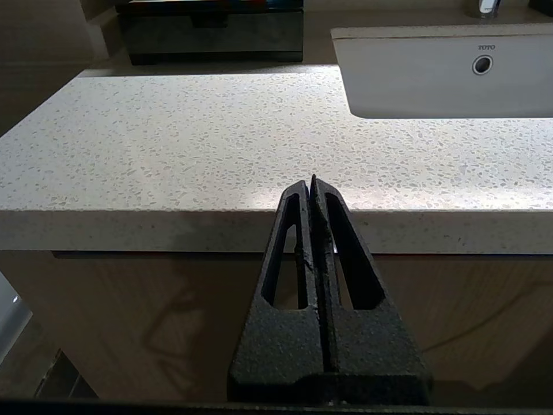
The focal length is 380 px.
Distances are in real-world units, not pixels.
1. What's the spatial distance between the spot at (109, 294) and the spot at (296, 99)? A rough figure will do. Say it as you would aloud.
twenty-five centimetres
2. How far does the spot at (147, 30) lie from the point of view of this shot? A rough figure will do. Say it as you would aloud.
forty-five centimetres
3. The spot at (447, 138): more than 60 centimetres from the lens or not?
no
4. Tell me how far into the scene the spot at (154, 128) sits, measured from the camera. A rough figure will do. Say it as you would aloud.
thirty-four centimetres
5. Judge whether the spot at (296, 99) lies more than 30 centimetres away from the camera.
yes
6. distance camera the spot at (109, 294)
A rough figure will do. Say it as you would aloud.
thirty-two centimetres
